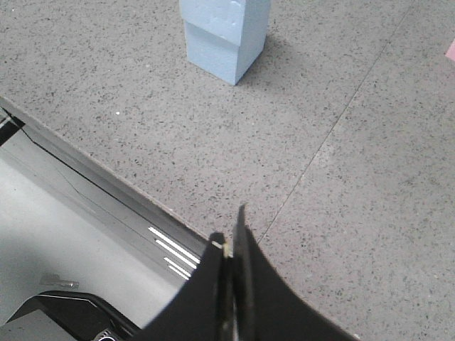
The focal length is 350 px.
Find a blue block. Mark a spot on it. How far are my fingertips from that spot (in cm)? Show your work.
Where the fingertips would meet: at (234, 258), depth ~ 11.7 cm
Blue block: at (225, 30), depth ~ 29.9 cm
Ahead = object depth - fingertip depth = 29.9 - 11.7 = 18.2 cm
Right of the fingertips ~ -0.3 cm
Down from the fingertips ~ -14.4 cm
Total distance = sqrt(ahead**2 + right**2 + down**2) = sqrt(18.2**2 + (-0.3)**2 + (-14.4)**2) = 23.2 cm
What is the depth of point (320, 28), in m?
0.40
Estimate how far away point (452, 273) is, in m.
0.29
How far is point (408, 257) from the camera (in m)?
0.29
